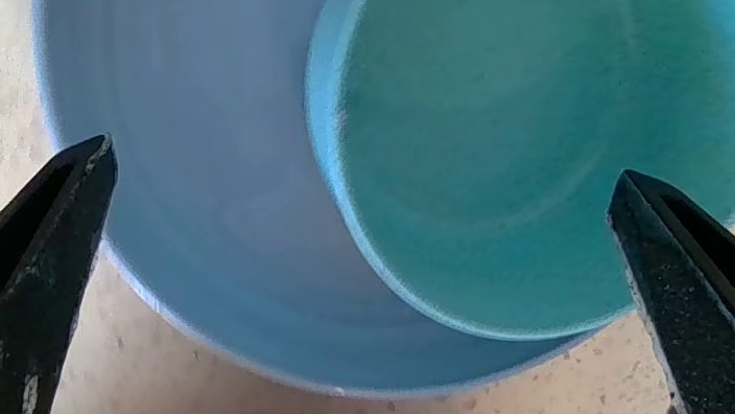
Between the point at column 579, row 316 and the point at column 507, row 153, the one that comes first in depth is the point at column 579, row 316.
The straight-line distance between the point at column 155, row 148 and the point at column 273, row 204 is 1.4 in.
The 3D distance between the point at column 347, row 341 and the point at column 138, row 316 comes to 2.3 in.
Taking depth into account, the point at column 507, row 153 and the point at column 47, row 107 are 5.0 in apart.
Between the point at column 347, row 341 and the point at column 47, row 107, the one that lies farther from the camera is the point at column 347, row 341.
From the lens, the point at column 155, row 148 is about 6.5 in away.
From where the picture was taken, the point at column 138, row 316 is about 7.4 in away.
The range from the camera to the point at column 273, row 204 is 7.2 in.
